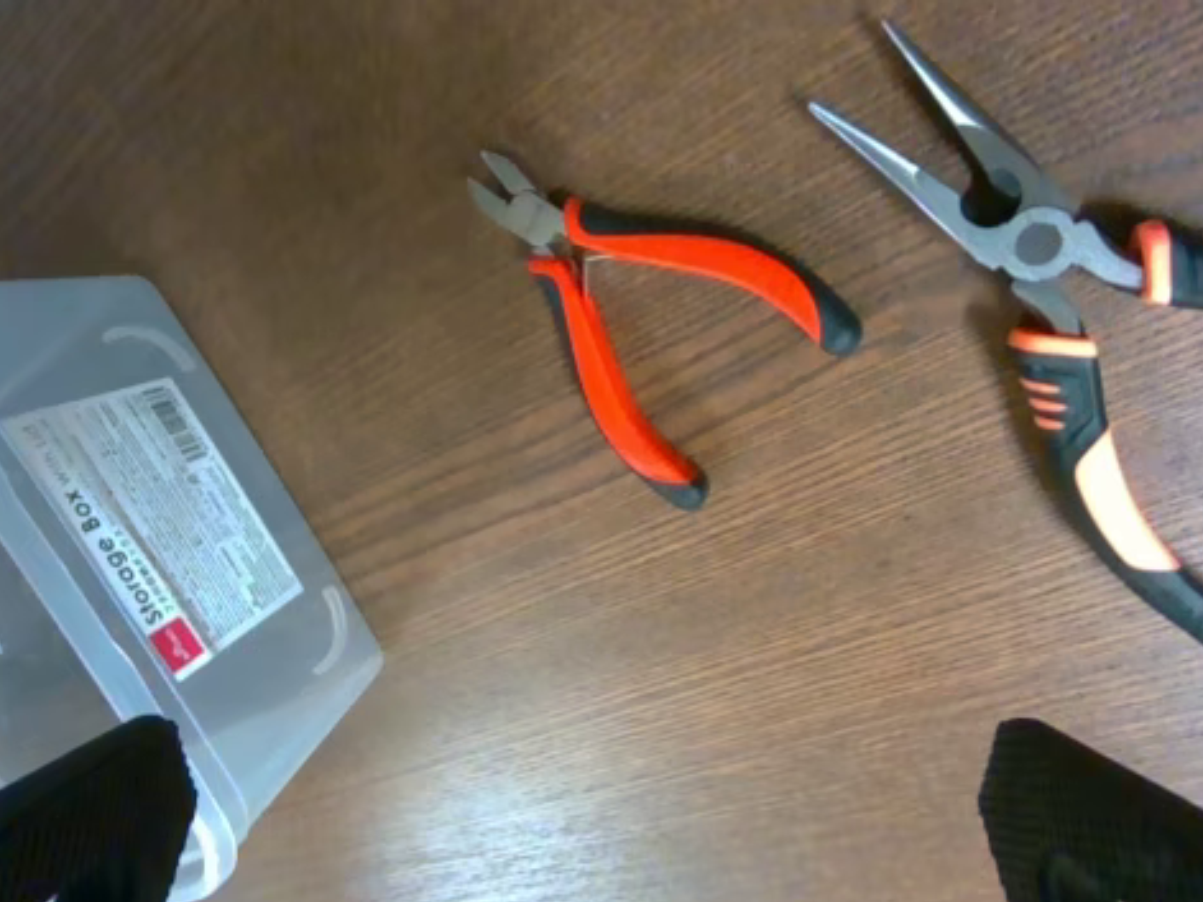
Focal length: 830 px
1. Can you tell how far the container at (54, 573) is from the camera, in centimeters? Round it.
21 cm
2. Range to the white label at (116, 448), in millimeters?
239 mm
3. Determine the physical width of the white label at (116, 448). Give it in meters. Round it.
0.08 m
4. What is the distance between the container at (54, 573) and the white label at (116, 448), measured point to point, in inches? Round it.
2 in
